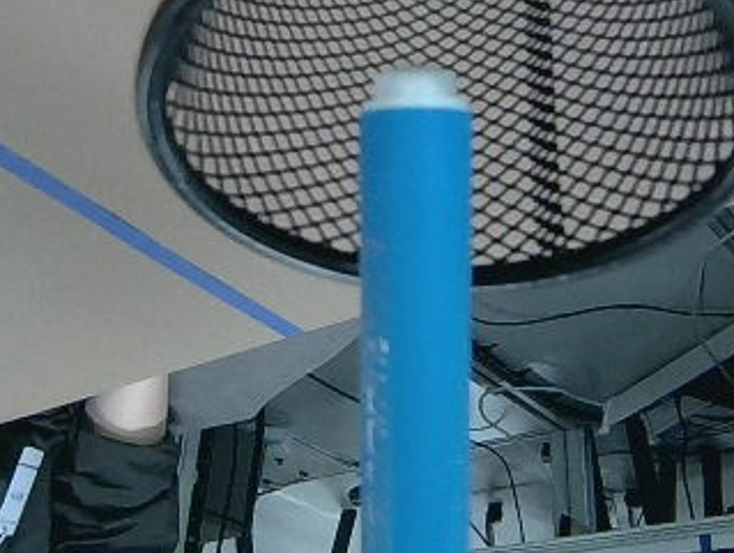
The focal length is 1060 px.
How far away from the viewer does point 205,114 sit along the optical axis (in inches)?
6.53

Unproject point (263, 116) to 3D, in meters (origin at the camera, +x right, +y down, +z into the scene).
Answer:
(-0.018, -0.028, 0.182)

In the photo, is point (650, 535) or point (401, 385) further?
point (650, 535)

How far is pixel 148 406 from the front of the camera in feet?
3.639

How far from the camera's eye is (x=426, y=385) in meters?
0.128

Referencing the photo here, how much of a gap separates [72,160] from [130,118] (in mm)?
33

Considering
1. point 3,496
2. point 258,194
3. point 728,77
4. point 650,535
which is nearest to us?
point 728,77

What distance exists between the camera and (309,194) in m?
0.188

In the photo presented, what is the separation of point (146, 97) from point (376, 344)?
0.160 ft

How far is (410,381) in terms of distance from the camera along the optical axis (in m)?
0.128

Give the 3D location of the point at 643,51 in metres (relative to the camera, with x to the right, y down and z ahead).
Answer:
(0.048, -0.039, 0.184)

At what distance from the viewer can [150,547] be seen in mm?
1163

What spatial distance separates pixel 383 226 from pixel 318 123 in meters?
0.071

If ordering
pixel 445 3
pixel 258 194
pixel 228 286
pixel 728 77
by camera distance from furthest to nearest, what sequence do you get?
pixel 228 286 → pixel 445 3 → pixel 258 194 → pixel 728 77

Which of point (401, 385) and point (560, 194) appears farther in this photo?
point (560, 194)

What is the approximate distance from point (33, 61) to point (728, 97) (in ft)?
0.670

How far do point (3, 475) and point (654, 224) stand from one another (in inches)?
39.58

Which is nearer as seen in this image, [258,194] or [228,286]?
[258,194]

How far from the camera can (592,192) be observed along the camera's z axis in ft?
0.609

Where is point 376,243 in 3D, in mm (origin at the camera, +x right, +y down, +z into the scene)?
(1, -4, 126)

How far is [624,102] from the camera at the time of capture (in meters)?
0.185

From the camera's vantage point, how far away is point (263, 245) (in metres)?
0.181

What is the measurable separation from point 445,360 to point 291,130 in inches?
2.88
